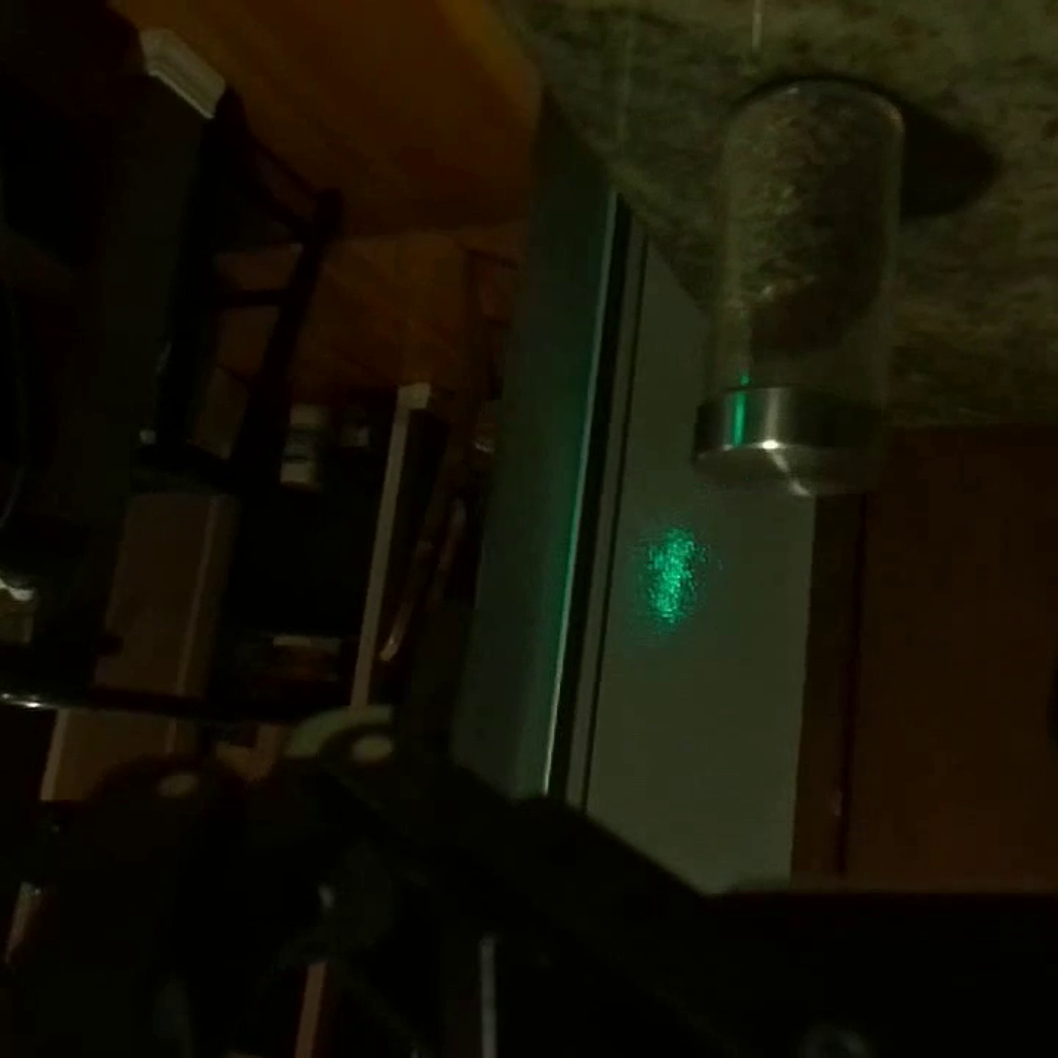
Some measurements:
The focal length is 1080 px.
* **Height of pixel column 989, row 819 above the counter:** 17 centimeters
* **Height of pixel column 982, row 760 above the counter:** 14 centimeters
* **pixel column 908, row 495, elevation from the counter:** 3 centimeters
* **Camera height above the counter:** 15 centimeters
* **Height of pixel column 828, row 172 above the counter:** 2 centimeters
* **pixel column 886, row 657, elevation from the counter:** 11 centimeters
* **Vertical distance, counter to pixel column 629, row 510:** 4 centimeters
